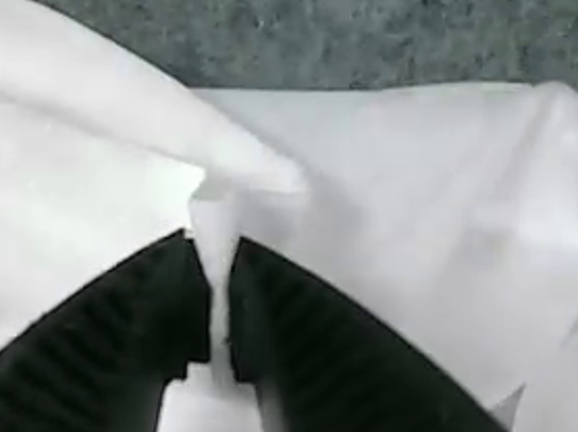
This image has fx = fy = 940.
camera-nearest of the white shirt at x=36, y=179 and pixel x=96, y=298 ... pixel x=96, y=298
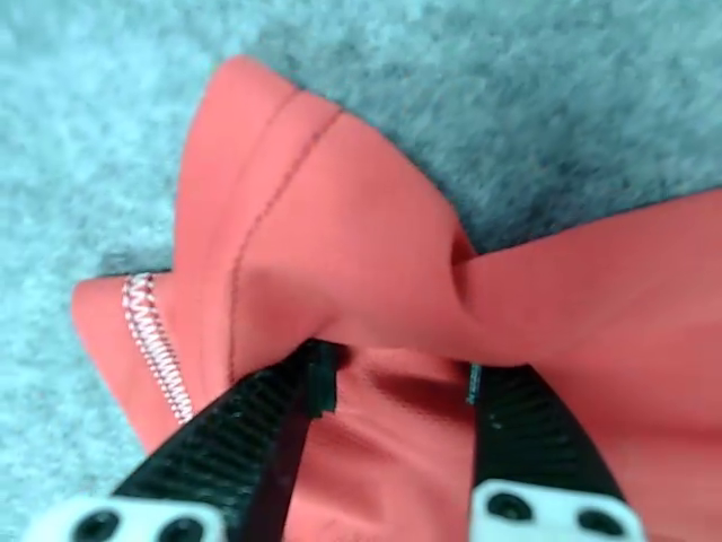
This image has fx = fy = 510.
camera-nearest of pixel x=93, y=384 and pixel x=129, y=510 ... pixel x=129, y=510
